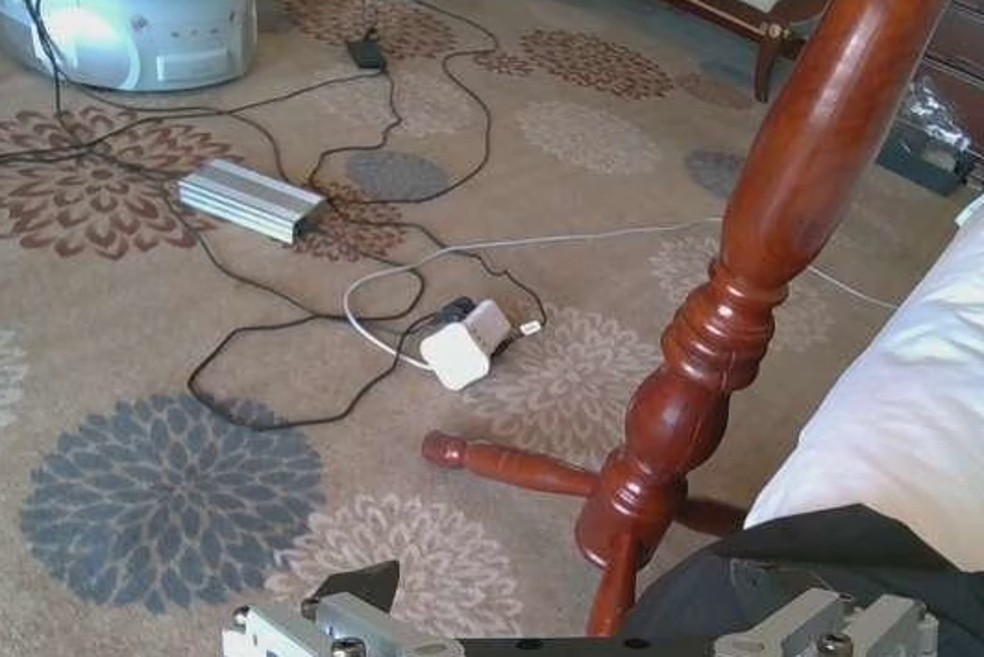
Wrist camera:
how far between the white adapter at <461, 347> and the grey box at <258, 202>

57.5 cm

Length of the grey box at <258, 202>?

25.8 cm

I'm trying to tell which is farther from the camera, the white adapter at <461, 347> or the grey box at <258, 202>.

the grey box

